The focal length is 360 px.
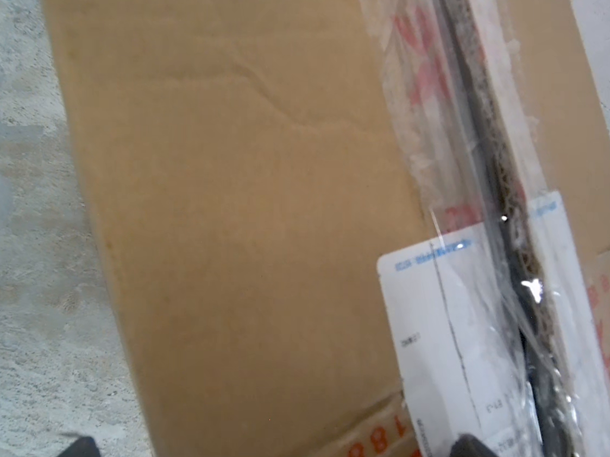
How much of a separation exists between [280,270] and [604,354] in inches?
4.31

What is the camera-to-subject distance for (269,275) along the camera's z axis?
0.248 feet

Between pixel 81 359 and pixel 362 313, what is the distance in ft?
0.465

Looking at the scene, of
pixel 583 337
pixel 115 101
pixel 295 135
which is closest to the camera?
pixel 115 101

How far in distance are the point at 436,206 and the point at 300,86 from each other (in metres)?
0.049

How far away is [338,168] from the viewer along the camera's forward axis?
0.303ft

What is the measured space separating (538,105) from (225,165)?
114 mm

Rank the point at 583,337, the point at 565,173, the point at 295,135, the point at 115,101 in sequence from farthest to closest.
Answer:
the point at 565,173
the point at 583,337
the point at 295,135
the point at 115,101

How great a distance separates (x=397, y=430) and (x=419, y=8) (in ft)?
0.359

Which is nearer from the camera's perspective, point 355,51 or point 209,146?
point 209,146

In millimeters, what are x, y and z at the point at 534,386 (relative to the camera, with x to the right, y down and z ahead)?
(62, 41, 104)

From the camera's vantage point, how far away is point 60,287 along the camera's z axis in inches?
6.22

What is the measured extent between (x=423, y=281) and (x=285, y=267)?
1.60 inches

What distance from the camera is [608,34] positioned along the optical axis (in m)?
0.458

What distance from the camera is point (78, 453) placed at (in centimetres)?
7.9

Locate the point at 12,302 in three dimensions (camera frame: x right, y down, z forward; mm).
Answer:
(-129, 30, 147)

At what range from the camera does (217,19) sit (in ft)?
0.262

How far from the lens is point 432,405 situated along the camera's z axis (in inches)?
3.49

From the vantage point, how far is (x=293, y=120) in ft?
0.289

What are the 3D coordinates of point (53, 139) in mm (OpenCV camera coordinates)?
(-123, -40, 168)

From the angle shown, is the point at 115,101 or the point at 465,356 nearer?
the point at 115,101

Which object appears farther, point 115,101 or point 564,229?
point 564,229

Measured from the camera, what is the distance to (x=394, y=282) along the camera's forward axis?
0.093 meters
